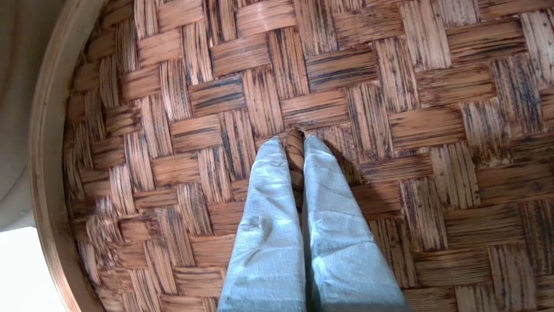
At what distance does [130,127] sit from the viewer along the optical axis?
0.630ft

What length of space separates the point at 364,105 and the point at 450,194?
0.054m

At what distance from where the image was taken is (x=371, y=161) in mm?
160

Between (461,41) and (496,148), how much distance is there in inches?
1.86

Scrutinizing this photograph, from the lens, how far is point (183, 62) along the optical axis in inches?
7.21

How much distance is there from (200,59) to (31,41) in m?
0.122

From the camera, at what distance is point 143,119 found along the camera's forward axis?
19.0 centimetres

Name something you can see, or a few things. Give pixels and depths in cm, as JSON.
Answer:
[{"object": "small brown bamboo loop handle", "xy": [294, 148], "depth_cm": 14.6}, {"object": "weave", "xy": [401, 93], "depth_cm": 15.5}]

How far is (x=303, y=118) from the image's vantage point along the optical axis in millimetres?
166

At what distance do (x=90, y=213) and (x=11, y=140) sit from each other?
0.073 meters

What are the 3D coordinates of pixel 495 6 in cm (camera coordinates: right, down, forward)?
(8.9, -6.1, 14.1)

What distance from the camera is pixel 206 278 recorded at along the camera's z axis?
7.09 inches

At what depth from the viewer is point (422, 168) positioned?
15.4cm

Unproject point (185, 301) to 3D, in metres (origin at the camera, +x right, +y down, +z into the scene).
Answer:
(-0.050, 0.079, 0.184)

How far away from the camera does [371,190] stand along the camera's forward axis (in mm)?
160
